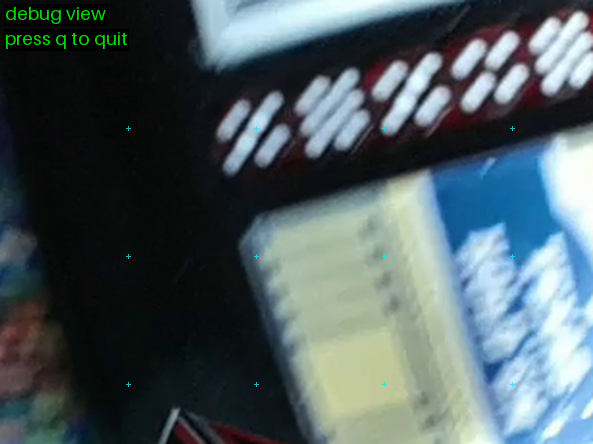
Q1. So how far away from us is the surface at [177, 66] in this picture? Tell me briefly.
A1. Depth: 127 mm.

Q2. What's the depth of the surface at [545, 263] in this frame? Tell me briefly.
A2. Estimated at 115 mm.

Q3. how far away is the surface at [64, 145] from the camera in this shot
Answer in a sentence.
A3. Its depth is about 133 mm.

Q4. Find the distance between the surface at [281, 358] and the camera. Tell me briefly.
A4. 126 mm.

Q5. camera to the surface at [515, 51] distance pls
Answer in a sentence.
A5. It's about 119 mm away.

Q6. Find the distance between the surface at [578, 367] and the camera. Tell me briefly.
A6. Estimated at 115 mm.

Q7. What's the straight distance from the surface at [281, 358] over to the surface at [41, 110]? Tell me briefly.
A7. Best guess: 73 mm.

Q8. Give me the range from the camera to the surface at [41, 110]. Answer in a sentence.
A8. Its depth is about 134 mm.

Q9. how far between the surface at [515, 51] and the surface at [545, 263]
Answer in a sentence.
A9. I get 42 mm.

